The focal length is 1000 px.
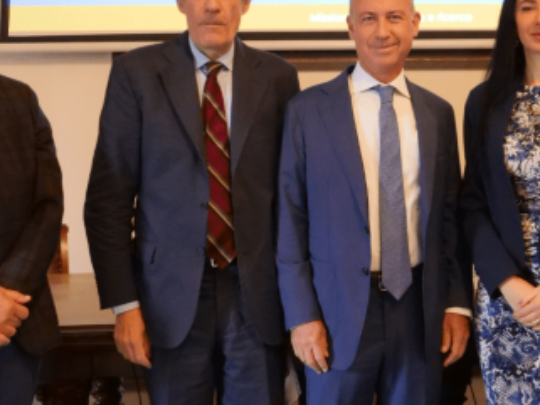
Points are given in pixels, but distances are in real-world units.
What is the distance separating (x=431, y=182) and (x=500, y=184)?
170mm

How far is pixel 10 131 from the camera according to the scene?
233 cm

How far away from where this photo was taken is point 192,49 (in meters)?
2.48

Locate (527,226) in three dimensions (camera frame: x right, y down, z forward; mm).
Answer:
(622, 57, 2369)

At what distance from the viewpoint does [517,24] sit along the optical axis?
2.38 m

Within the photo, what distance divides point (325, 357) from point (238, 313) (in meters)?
0.24

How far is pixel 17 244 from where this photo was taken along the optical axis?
90.6 inches

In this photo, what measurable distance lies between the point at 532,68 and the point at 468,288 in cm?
57

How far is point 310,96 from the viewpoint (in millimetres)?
2373

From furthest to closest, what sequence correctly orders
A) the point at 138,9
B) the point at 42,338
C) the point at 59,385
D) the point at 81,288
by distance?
the point at 138,9 → the point at 81,288 → the point at 59,385 → the point at 42,338

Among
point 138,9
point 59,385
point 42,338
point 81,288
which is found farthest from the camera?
point 138,9

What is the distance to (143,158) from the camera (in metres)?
2.42

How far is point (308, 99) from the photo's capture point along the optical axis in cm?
237

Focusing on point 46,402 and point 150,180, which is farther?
point 46,402

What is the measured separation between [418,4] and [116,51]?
63.4 inches

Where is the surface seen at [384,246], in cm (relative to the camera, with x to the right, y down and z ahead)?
(27, 10, 232)

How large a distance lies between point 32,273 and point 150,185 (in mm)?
347

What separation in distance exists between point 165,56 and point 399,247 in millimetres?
736

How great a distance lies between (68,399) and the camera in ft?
10.7

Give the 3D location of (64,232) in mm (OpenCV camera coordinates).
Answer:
(-924, 137, 4578)

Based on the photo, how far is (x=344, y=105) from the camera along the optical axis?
2360mm

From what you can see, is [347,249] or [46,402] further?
[46,402]
